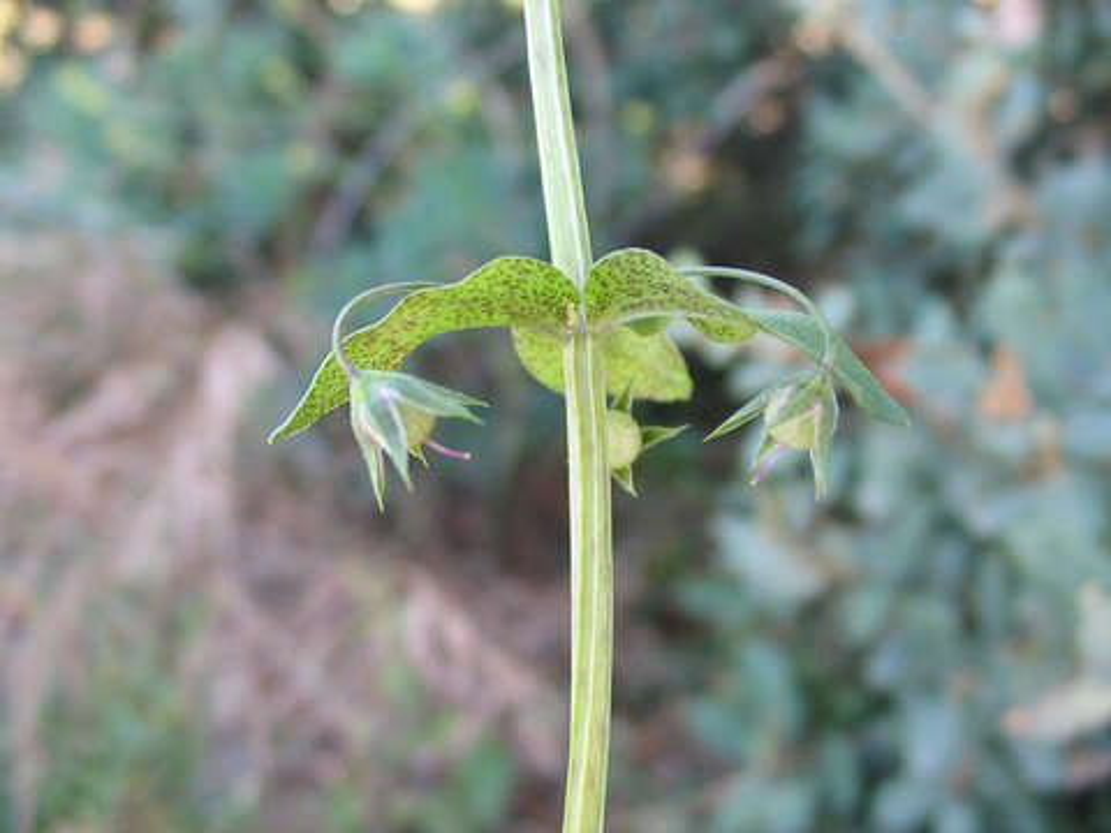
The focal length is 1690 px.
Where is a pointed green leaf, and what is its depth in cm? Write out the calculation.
Pixel: (443, 315)
Edge pixels: (271, 433), (558, 271)
Apparent span = sqrt((558 - 271)^2 + (433 - 271)^2) = 330 px
Physical span ≈ 2.0 cm
Distance = focal length * physical span / apparent span = 1690 * 2.0 / 330 = 10.2 cm
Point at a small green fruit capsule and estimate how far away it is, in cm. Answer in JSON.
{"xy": [799, 413], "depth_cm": 10.0}
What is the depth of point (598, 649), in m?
0.09
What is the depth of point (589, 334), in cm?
10.5
